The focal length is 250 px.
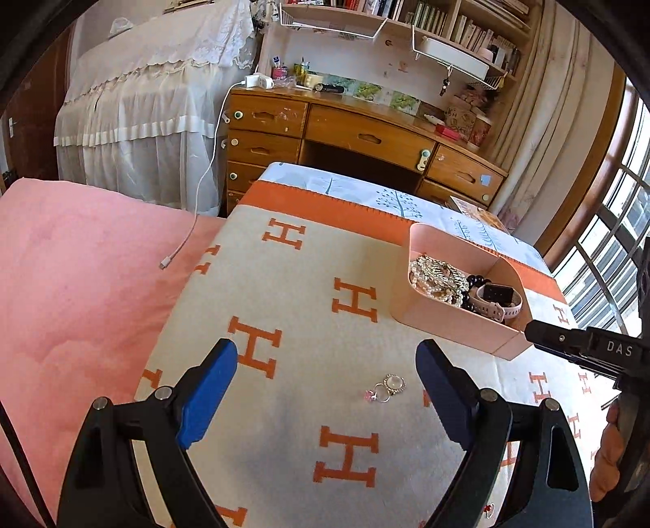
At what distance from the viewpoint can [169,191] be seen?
101.4cm

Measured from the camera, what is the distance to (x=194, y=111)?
75.2cm

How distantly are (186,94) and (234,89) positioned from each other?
0.201m

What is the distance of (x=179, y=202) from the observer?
104.8 centimetres

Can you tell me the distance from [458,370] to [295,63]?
4.907ft

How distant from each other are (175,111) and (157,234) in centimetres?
72.1

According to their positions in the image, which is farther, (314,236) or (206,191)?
(206,191)

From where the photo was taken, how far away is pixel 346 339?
21.5 cm

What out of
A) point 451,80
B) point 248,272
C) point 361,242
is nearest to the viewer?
point 248,272

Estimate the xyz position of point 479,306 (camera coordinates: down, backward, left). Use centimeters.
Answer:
(3.6, -25.1, -18.4)

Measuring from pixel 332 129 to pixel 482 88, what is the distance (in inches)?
35.75

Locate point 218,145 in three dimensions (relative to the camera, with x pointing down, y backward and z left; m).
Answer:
(-0.592, -0.952, 0.475)

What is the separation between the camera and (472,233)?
1.360 ft

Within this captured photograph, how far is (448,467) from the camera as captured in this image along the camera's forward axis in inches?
5.61

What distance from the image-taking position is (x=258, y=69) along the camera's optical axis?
0.865 metres

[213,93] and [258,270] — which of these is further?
[213,93]

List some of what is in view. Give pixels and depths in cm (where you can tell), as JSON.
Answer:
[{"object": "pink quilt", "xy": [73, 284]}, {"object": "window", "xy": [622, 228]}, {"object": "pink tray", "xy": [447, 325], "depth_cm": 22.1}, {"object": "wooden desk", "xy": [366, 130], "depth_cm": 80.9}, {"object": "H-patterned blanket", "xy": [293, 284], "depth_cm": 24.5}, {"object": "white charging cable", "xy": [183, 244]}]

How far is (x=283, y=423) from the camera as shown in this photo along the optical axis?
0.511 ft
